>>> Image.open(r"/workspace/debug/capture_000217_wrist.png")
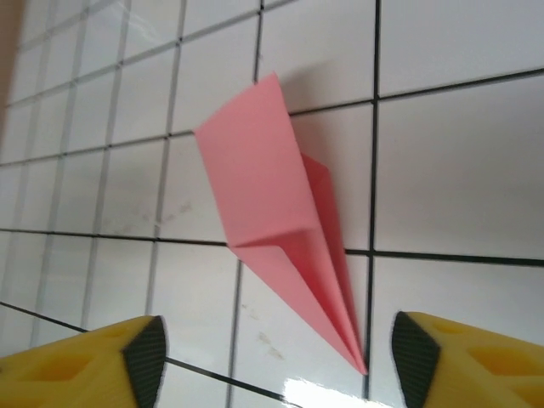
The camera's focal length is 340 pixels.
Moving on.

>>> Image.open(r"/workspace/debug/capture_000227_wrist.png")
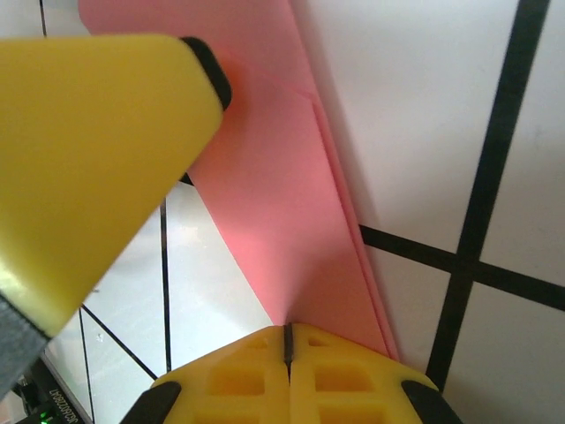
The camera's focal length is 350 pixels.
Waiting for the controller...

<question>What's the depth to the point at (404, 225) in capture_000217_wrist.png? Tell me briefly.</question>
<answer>Approximately 20.0 centimeters.</answer>
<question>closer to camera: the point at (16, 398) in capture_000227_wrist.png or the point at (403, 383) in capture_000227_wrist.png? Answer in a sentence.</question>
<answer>The point at (403, 383) in capture_000227_wrist.png is closer.</answer>
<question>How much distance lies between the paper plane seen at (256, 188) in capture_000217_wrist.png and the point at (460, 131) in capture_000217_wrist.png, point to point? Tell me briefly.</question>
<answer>Around 12.9 centimeters, point to point.</answer>
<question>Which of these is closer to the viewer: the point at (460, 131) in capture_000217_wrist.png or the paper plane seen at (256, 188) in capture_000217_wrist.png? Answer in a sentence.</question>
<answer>The point at (460, 131) in capture_000217_wrist.png is nearer.</answer>
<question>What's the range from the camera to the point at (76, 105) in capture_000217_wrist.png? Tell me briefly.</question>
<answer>About 43.2 centimeters from the camera.</answer>
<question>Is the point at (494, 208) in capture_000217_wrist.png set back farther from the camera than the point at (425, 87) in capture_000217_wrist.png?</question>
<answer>no</answer>
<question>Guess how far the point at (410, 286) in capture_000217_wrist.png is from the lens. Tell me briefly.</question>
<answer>Estimated at 19.3 centimeters.</answer>
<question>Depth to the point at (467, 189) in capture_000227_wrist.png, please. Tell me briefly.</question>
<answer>About 6.0 centimeters.</answer>
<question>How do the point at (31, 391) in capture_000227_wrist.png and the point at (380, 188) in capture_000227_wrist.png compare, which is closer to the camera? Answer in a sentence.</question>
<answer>The point at (380, 188) in capture_000227_wrist.png is the nearer one.</answer>
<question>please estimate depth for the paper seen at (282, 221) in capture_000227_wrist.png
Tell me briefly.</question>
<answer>8.5 centimeters or so.</answer>
